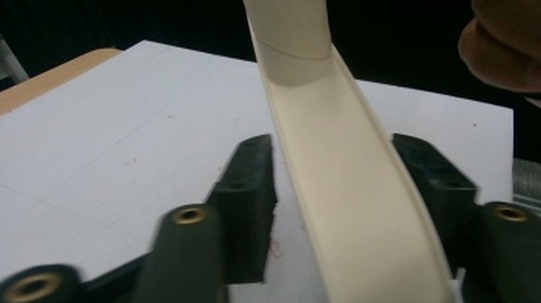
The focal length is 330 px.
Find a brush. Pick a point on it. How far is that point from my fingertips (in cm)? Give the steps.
Where the fingertips would meet: pixel (329, 169), depth ≈ 10.8 cm
Brush: pixel (357, 222), depth ≈ 8.4 cm
Forward = object depth - fingertip depth = 8.4 - 10.8 = -2.4 cm
Right of the fingertips ≈ 0.6 cm
Down from the fingertips ≈ 1.4 cm
Distance = sqrt(forward^2 + right^2 + down^2) = sqrt((-2.4)^2 + 0.6^2 + 1.4^2) = 2.8 cm
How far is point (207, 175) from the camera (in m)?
0.286
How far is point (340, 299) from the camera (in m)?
0.076
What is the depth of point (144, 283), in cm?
5.8
